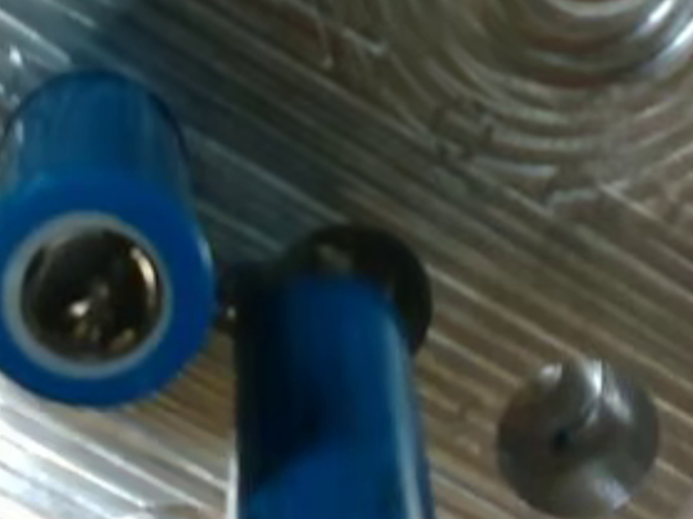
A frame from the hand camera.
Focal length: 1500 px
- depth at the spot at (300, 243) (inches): 6
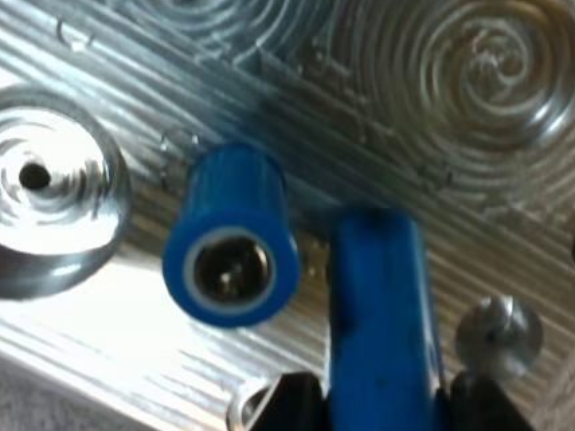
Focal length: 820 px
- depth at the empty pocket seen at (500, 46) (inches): 6
